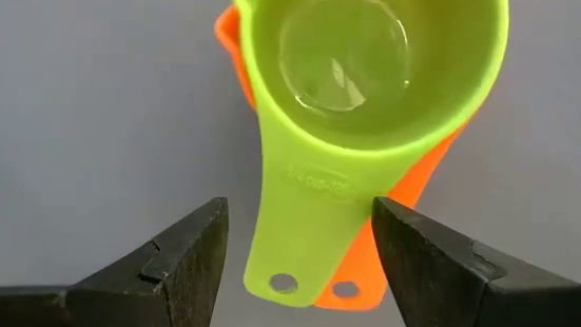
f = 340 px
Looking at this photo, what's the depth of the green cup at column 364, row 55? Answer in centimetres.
14.0 centimetres

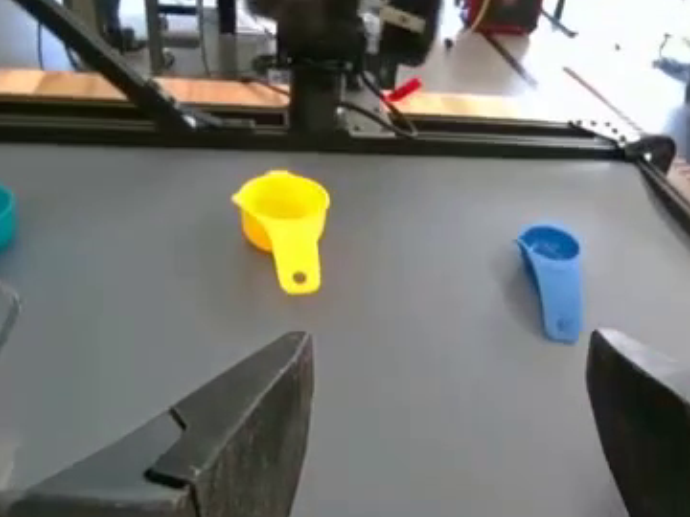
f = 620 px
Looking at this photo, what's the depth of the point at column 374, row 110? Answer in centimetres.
75.6 centimetres

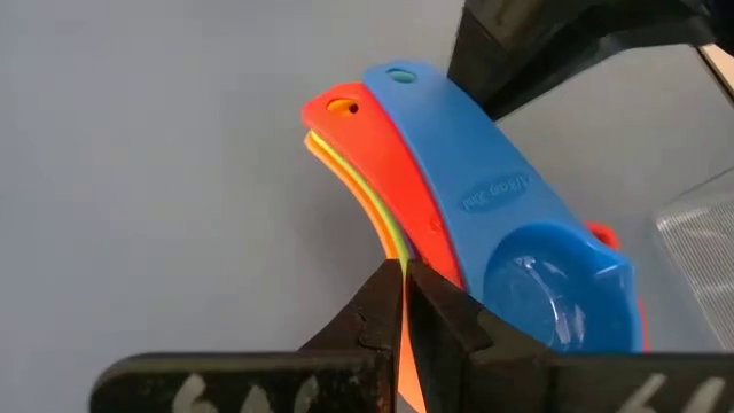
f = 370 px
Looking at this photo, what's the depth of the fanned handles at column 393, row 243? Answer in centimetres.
9.9 centimetres

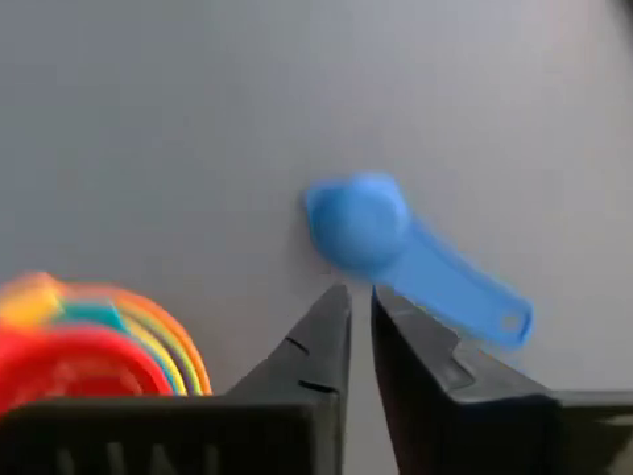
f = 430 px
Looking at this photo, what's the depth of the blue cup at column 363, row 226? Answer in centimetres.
21.6 centimetres

